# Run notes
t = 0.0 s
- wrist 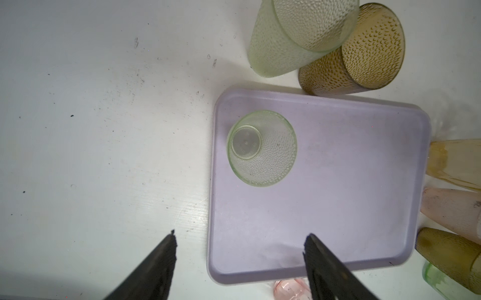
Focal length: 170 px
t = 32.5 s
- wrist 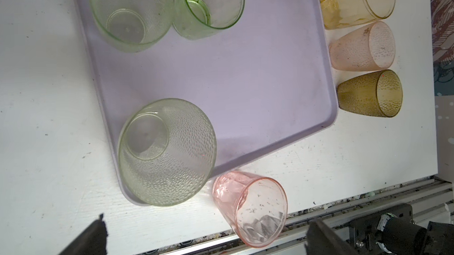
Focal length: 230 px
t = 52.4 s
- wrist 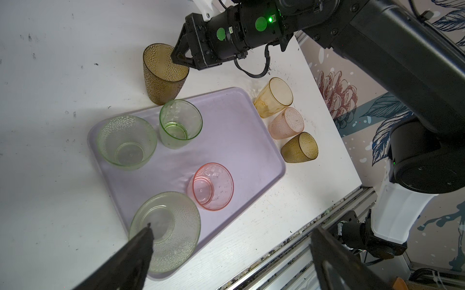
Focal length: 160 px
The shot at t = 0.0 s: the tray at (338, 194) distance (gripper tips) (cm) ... 25
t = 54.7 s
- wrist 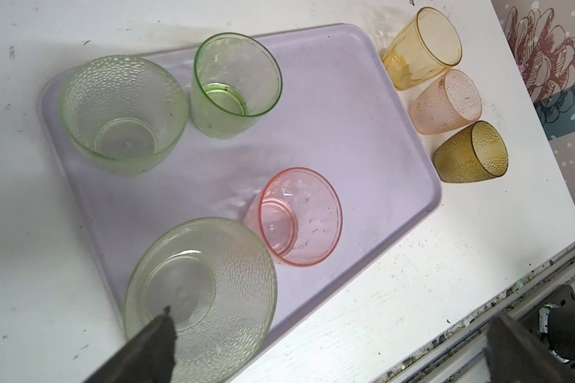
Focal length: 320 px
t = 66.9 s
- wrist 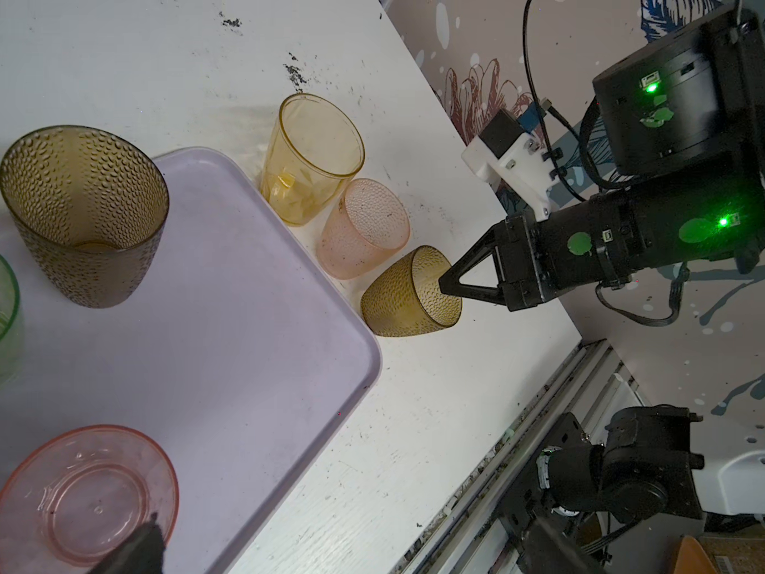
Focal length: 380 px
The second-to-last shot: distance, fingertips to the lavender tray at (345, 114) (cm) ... 34
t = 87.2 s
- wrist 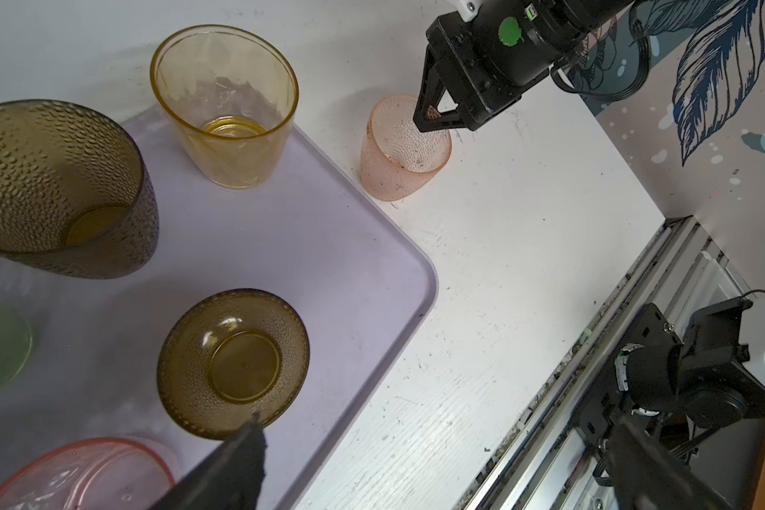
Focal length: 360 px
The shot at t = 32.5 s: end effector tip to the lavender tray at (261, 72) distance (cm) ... 29
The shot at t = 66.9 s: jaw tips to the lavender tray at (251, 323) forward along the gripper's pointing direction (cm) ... 23
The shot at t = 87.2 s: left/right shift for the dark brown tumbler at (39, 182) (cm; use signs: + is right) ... -23
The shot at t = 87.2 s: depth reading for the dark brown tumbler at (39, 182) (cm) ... 21
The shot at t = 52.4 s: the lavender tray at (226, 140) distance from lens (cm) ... 41
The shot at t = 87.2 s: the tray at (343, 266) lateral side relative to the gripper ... left
